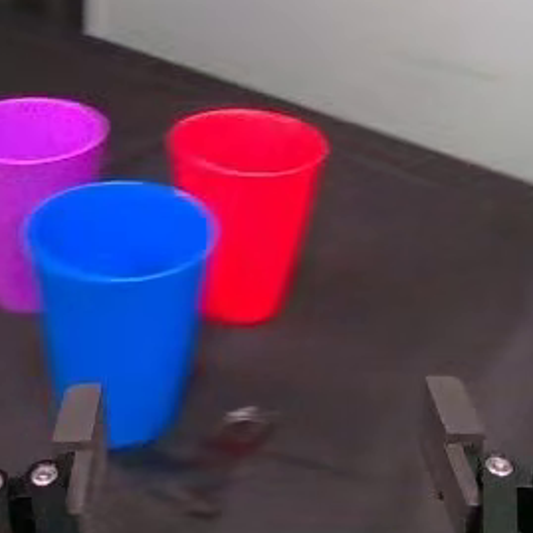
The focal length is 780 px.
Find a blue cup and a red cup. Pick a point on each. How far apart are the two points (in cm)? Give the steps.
Blue cup: pixel (119, 248), depth ≈ 30.3 cm
Red cup: pixel (274, 145), depth ≈ 36.1 cm
Offset in the image plane ≈ 7.7 cm
Depth offset = 36.1 - 30.3 = 5.8 cm
Straight-line distance = √(offset in the image plane² + depth offset²) = √(7.7² + 5.8²) = 9.6 cm
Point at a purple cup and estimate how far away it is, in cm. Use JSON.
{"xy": [0, 169], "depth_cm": 30.3}
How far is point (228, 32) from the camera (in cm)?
96.0
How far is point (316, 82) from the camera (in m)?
0.909
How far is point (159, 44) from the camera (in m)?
1.037
